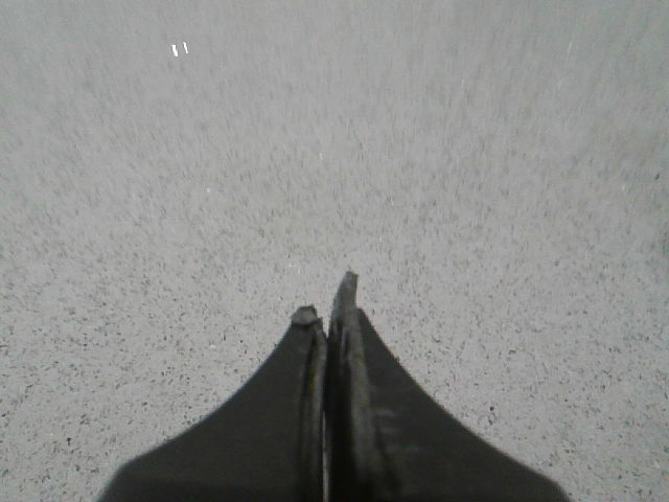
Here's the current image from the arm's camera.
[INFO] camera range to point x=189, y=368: 31.7 cm
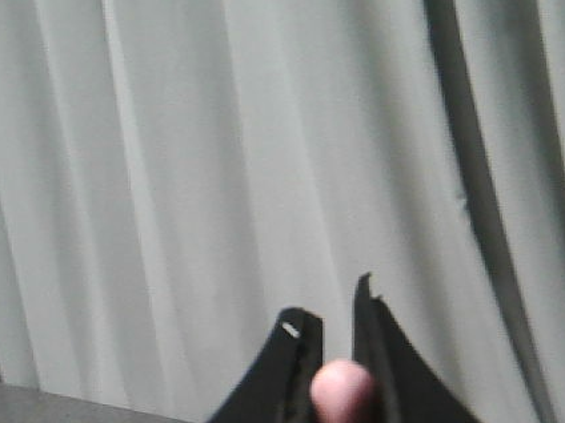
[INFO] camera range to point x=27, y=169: 97.4 cm
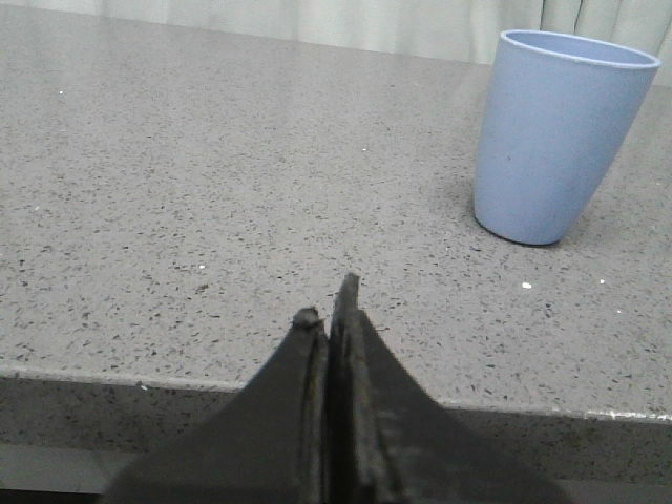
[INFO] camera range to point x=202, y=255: 24.9 cm
